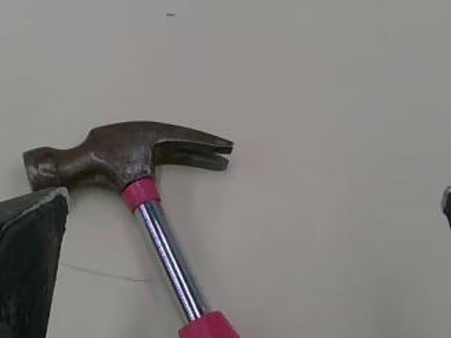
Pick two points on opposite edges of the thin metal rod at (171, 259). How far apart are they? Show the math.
Real span ≈ 4.2 cm
Opposite edges: (144, 202), (199, 316)
Span in pixels = √((199 - 144)² + (316 - 202)²) = 127 px
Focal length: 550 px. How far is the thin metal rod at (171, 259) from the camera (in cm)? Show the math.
Depth = focal length × real span / span in pixels = 550 × 4.2 / 127 = 18.2 cm
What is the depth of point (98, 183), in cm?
19.4
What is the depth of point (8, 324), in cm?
7.1
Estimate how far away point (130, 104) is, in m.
0.217
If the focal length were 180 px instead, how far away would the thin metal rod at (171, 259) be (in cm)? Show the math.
Depth = focal length × real span / span in pixels = 180 × 4.2 / 127 = 6.0 cm
